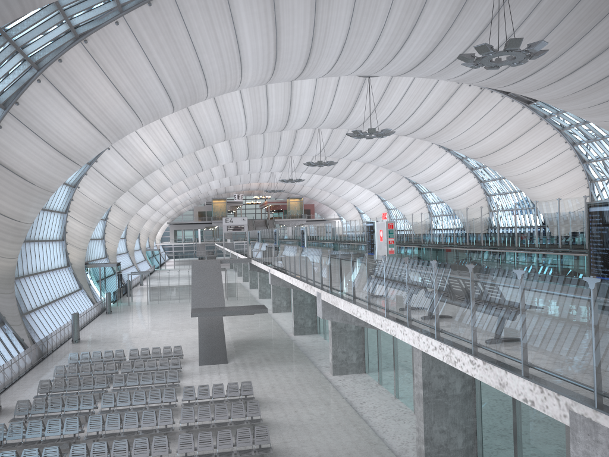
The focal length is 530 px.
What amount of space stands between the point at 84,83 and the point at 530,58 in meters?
20.8

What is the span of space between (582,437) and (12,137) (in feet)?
86.7

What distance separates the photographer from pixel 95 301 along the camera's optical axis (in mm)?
47250

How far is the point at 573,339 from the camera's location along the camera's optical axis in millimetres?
4471

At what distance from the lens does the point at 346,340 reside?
24248mm

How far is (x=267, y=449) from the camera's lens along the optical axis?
1484 cm

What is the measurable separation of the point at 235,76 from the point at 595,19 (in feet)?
66.1

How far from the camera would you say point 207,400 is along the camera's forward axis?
68.1 feet

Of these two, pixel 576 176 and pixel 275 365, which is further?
pixel 576 176

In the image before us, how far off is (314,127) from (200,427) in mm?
39254

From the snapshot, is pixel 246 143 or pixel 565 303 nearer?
pixel 565 303

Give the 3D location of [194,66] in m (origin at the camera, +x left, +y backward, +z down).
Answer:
(5.66, -27.22, -8.36)

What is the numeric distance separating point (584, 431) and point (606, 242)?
516 centimetres

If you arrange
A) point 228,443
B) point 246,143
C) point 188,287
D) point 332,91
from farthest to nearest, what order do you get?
point 246,143 > point 188,287 > point 332,91 > point 228,443

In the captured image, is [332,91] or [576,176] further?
[576,176]

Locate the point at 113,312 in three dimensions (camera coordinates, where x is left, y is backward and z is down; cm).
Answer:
(1680, -4635, 734)

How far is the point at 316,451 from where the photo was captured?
15565 millimetres

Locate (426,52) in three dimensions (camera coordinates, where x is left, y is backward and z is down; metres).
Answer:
(-7.26, -31.50, -10.53)

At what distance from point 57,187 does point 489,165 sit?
43348mm

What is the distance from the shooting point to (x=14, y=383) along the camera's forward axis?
2401cm

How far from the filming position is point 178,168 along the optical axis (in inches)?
2476

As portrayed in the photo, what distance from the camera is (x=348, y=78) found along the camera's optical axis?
43678 mm

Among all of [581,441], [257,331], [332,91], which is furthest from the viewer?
[332,91]
